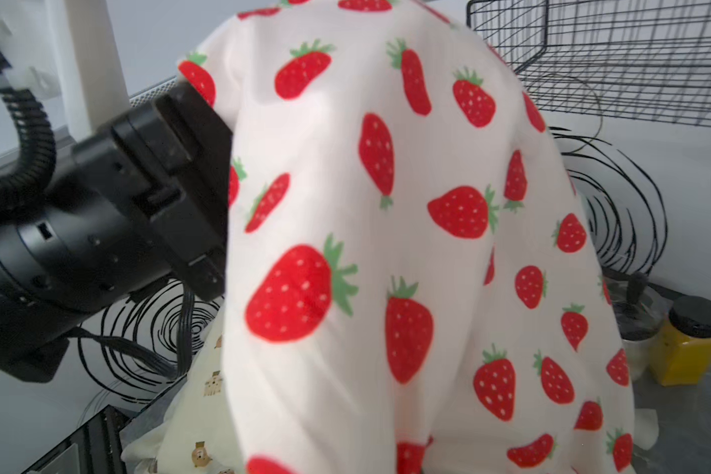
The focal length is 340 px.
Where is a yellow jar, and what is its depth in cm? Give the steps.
Pixel: (689, 343)
Opposite edges: (665, 386), (709, 301)
Size in pixels = sqrt((709 - 665)^2 + (386 - 301)^2) = 96 px
Actual size ≈ 10.8 cm
Depth = focal length * actual size / size in pixels = 340 * 10.8 / 96 = 38.3 cm
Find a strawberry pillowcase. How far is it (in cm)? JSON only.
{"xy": [355, 168], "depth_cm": 7.2}
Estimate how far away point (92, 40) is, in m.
0.113
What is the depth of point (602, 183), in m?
0.515
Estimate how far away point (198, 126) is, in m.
0.116
